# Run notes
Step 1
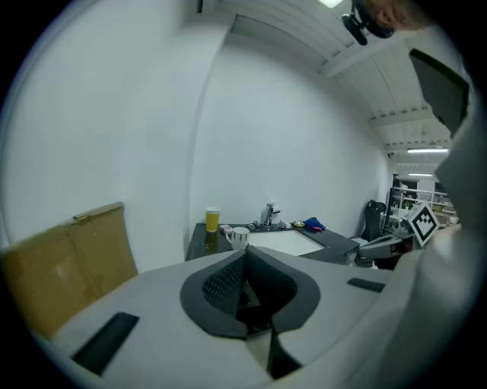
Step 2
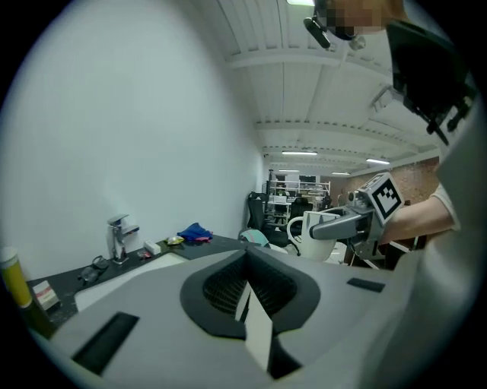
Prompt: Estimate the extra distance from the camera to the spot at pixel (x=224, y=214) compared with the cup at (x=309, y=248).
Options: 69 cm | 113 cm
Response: 113 cm

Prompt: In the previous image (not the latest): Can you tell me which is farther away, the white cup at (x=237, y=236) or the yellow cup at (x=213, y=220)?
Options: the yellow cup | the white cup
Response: the yellow cup

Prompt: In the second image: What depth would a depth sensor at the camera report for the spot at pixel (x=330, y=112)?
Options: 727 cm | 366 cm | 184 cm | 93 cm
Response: 184 cm

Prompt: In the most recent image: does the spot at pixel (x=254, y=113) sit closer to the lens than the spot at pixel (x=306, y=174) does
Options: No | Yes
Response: Yes

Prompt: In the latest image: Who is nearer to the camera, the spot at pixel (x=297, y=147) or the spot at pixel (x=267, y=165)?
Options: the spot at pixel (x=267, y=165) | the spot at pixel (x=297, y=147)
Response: the spot at pixel (x=297, y=147)

